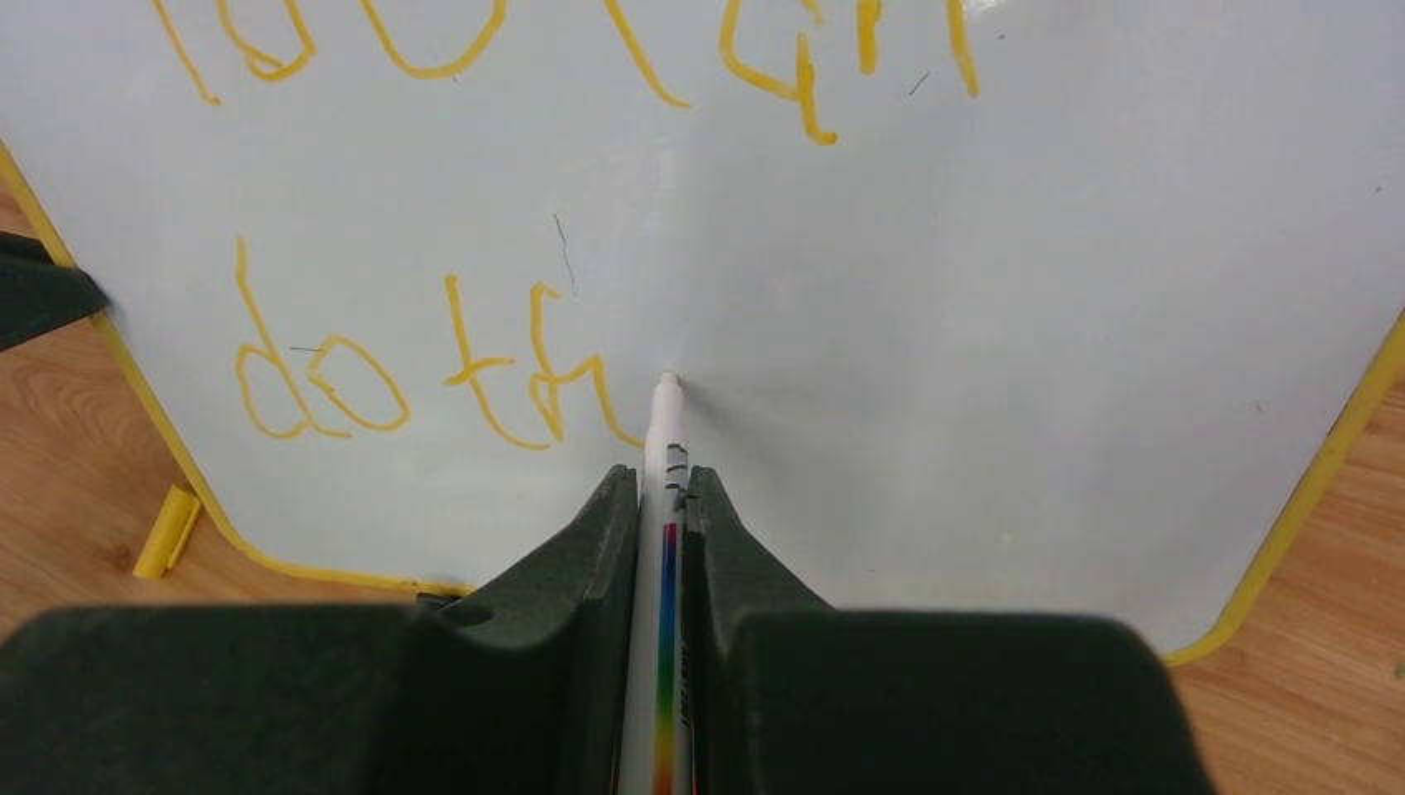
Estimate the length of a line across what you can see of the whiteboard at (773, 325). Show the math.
Physical span ≈ 33.4 cm
Opposite edges: (118, 325), (1390, 325)
Span in the image = 1390 - 118 = 1272 px
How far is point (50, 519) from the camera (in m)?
0.339
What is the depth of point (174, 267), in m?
0.200
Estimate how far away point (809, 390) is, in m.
0.187
